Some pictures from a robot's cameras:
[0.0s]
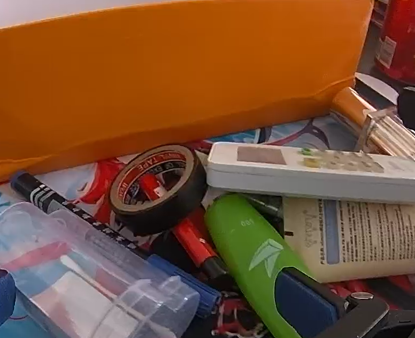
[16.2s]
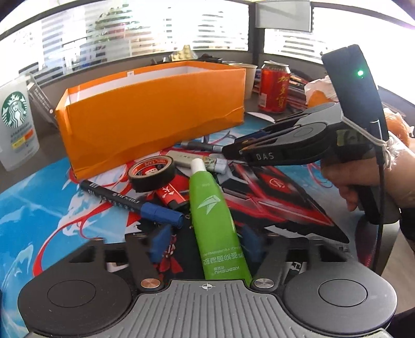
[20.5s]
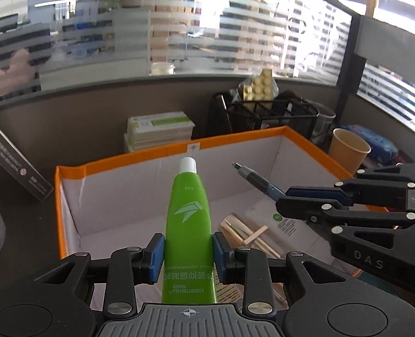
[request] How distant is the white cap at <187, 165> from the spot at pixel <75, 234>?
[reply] Around 0.147 metres, point to point.
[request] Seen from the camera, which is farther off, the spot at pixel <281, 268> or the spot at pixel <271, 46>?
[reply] The spot at pixel <271, 46>, by depth.
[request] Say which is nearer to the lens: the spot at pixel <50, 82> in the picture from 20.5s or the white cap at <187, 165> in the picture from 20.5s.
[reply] The white cap at <187, 165> in the picture from 20.5s is nearer.
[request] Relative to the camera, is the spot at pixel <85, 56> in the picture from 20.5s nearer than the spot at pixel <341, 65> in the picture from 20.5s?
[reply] Yes
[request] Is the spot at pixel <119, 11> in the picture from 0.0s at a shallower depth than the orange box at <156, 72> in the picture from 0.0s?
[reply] Yes
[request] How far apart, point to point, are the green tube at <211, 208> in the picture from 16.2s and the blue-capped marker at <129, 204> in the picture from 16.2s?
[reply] Best guess: 0.086 metres.
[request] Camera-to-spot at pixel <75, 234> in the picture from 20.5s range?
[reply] Somewhere near 0.224 metres.
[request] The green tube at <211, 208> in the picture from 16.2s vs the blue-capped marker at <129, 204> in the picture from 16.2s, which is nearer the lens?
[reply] The green tube is in front.
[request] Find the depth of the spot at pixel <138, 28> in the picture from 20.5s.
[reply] Around 0.295 metres.
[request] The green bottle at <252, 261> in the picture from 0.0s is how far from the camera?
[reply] It's roughly 0.195 metres from the lens.
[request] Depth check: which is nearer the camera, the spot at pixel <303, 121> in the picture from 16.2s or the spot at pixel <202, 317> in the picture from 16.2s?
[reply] The spot at pixel <202, 317> in the picture from 16.2s sits closer.
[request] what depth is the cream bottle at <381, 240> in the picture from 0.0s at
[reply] It's roughly 0.198 metres from the lens.
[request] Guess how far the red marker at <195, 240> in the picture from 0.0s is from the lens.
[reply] 0.199 metres from the camera.
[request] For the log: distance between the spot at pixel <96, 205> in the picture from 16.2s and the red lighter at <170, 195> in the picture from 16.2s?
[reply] It's about 0.091 metres.
